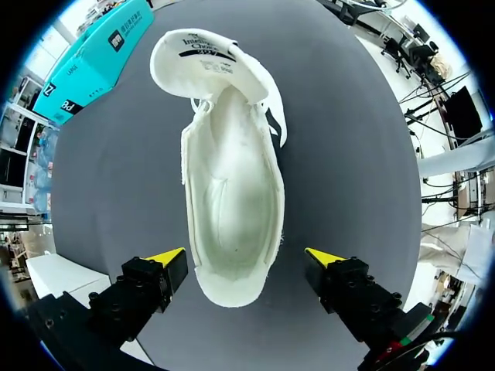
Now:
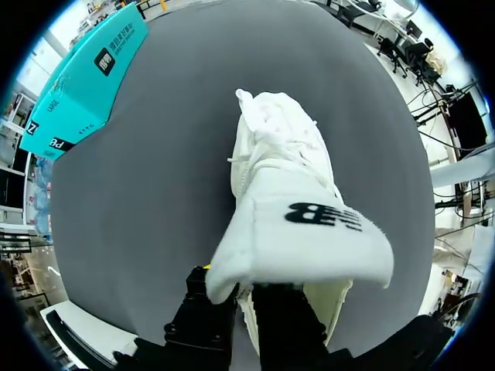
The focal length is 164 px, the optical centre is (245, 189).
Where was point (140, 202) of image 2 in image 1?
[131, 139]
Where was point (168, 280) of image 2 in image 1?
[140, 202]
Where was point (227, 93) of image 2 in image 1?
hidden
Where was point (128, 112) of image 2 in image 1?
[132, 78]
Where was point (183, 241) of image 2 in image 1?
[158, 165]
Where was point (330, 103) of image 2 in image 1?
[296, 67]
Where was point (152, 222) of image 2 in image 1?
[137, 152]
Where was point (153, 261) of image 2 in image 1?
[131, 186]
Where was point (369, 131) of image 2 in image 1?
[334, 90]
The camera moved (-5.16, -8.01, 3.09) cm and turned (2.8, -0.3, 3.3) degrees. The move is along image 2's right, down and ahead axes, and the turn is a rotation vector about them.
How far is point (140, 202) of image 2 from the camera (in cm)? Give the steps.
Match in image 1: (131, 139)
Lens distortion: too large to triangulate
Depth by eye ~ 18.6 cm
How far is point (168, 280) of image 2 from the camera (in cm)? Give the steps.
Match in image 1: (140, 202)
Lens distortion: too large to triangulate
Depth by eye ~ 17.2 cm
